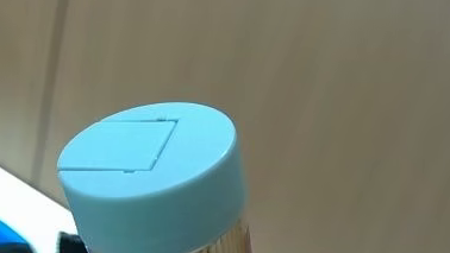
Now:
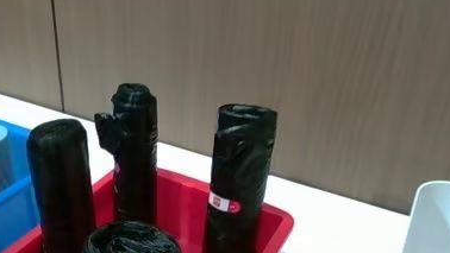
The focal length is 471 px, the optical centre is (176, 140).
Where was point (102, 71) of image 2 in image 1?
hidden
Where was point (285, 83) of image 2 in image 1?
[259, 220]
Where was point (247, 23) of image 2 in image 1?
hidden
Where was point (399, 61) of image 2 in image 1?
[375, 230]
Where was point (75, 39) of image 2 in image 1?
[63, 121]
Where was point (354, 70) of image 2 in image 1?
[329, 227]
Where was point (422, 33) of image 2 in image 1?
[401, 210]
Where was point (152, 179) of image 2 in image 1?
out of view
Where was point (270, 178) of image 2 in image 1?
out of view
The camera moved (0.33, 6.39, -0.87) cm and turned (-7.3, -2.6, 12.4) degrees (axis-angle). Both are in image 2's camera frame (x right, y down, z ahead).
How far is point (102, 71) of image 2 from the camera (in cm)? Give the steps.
Same point in image 1: hidden, so can't triangulate
Estimated depth ≈ 66.2 cm
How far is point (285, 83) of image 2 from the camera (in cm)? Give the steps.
Same point in image 1: (259, 220)
Lens distortion: small
Without the rotation = (259, 220) rotated by (7.3, 2.6, -12.4) degrees = (289, 138)
Parallax in y = 138 - 83 = 55 px
Pixels from centre = 138 - 140 = -2 px
Depth = (focal length × move down - pixels from centre × move ahead) / parallax = (471 × 6.39 - (-2) × (-0.87)) / 55 = (3009.69 - 1.74) / 55 = 3007.95 / 55 = 54.7 cm
